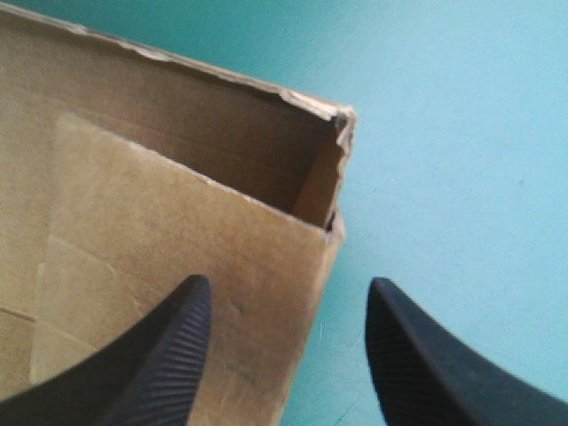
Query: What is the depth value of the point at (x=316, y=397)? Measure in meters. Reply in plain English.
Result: Close to 0.272 m.
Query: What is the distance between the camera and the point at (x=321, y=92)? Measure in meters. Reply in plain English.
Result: Around 0.279 m.
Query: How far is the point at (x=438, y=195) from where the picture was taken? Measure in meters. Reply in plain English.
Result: Roughly 0.271 m from the viewpoint.
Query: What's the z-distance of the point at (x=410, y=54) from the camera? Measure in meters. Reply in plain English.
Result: Maybe 0.276 m.
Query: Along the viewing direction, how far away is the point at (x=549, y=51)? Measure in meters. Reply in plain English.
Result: Estimated at 0.270 m.
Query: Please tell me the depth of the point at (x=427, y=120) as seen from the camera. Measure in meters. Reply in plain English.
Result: Depth: 0.274 m.
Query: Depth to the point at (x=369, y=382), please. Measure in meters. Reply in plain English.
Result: 0.270 m, roughly.
